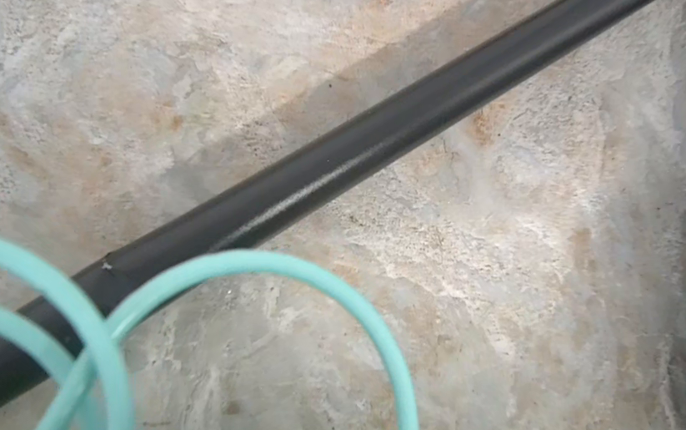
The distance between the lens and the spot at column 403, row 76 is 22.0 cm.
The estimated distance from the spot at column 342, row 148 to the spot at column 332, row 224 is 3.4 cm.
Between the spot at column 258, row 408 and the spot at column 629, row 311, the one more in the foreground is the spot at column 258, row 408.
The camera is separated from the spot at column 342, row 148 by 18.2 cm.
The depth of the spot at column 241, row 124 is 20.5 cm.
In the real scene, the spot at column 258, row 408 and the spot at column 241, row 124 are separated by 9.3 cm, point to point.
